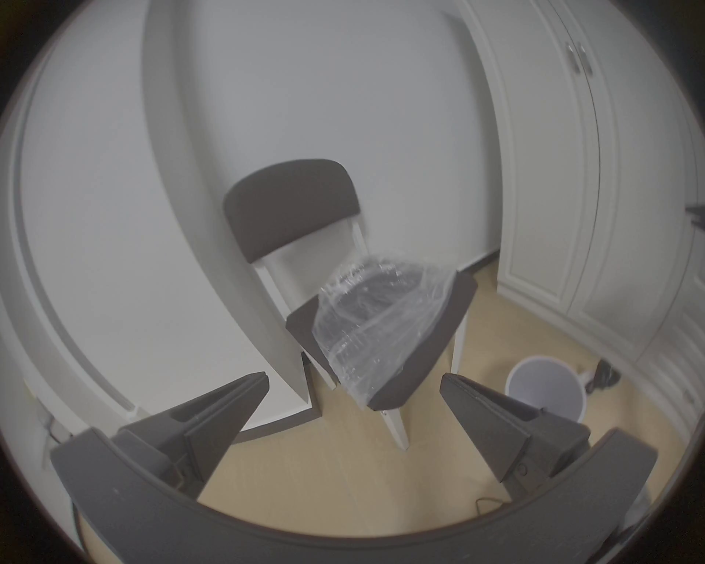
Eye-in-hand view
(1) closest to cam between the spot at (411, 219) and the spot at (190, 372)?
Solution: the spot at (190, 372)
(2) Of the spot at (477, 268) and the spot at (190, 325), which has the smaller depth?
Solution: the spot at (190, 325)
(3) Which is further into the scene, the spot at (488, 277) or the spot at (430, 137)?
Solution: the spot at (488, 277)
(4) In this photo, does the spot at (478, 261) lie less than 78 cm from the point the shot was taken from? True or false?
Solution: false
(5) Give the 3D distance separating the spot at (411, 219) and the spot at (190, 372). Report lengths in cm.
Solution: roughly 95.2 cm
